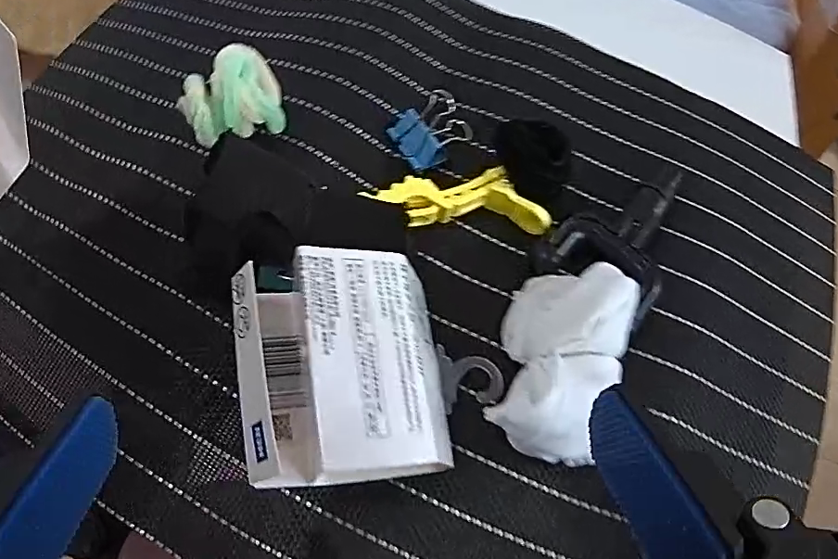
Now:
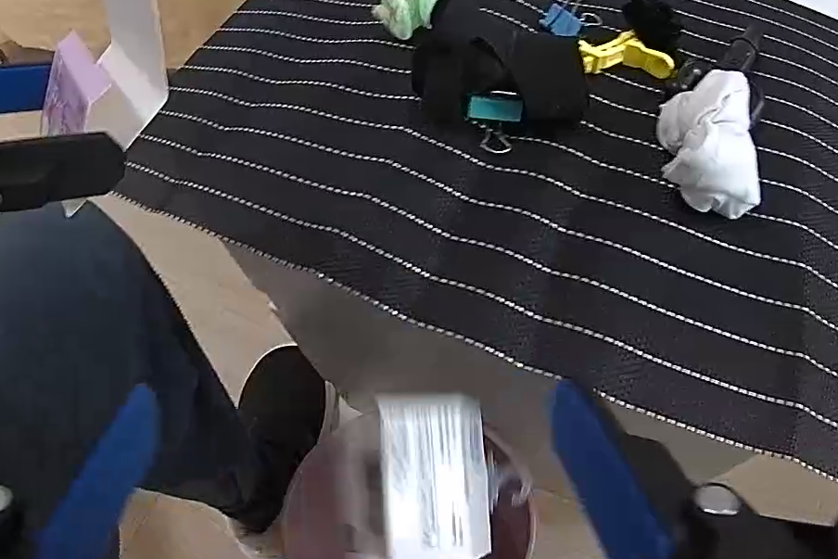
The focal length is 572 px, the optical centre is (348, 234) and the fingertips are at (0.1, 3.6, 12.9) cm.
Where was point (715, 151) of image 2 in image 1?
[558, 407]
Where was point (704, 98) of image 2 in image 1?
[567, 316]
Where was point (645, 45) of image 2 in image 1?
[516, 191]
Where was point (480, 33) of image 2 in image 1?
[264, 202]
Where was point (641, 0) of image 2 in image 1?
[521, 123]
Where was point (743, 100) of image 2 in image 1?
[625, 317]
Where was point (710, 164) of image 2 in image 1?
[547, 424]
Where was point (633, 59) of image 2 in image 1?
[498, 206]
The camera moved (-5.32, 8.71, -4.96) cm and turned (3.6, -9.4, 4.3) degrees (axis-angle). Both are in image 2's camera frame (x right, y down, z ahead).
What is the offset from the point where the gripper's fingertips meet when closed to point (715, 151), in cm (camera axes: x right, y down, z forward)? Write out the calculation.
Same point in image 1: (558, 407)
Lens distortion: too large to triangulate
Depth ≈ 18.7 cm
Right of the camera ≈ 14.2 cm
Down from the camera ≈ -3.2 cm
Offset = (right, down, depth) - fingertips = (14.2, -3.2, 18.7) - (0.1, 3.6, 12.9) = (14.1, -6.8, 5.8) cm
Would the fingertips close on that exact spot? no
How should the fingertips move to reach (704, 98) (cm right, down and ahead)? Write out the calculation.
Same point in image 1: (567, 316)
Lens distortion: too large to triangulate
Depth ≈ 20.2 cm
Right of the camera ≈ 15.0 cm
Down from the camera ≈ -5.7 cm
Offset = (right, down, depth) - fingertips = (15.0, -5.7, 20.2) - (0.1, 3.6, 12.9) = (14.9, -9.3, 7.3) cm
Would the fingertips close on that exact spot? no
